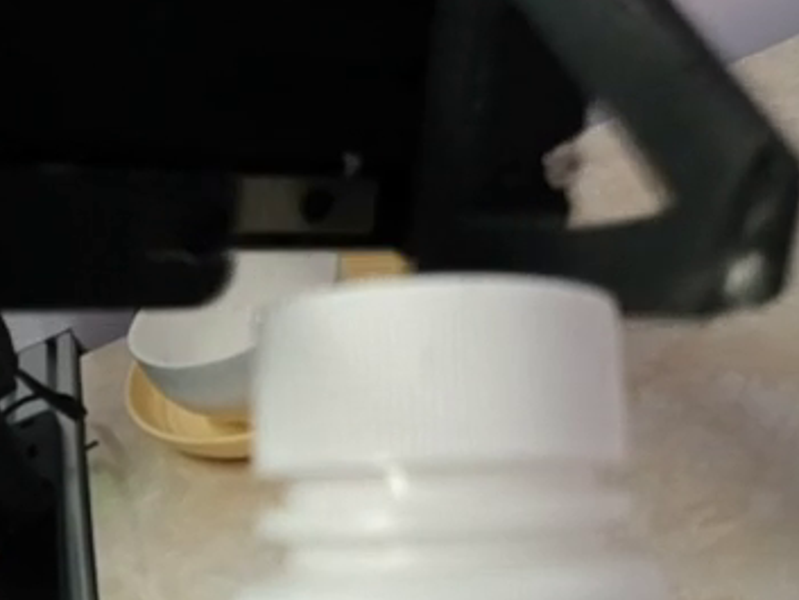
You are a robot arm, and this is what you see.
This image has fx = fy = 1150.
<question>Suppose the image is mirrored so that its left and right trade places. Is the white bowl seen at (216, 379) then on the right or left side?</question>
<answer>right</answer>
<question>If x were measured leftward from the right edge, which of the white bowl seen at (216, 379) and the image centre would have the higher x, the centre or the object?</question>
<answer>the object</answer>
